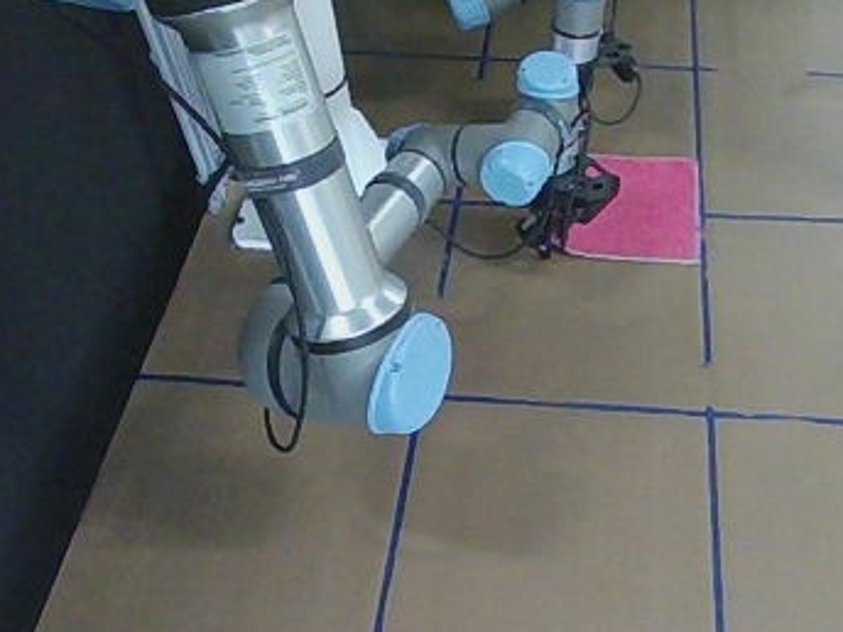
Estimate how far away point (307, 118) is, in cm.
70.5
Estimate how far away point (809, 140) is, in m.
1.575
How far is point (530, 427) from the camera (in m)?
1.223
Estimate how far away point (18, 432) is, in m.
1.149
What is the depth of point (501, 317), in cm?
133.7
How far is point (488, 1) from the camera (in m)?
1.350
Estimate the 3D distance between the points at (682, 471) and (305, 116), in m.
0.676
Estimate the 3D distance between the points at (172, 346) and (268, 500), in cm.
31.3
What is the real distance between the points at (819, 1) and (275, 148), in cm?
151.5
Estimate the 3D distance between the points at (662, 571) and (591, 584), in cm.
8.9
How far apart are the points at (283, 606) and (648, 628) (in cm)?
43.4
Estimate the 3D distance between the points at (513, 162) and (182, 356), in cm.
56.7
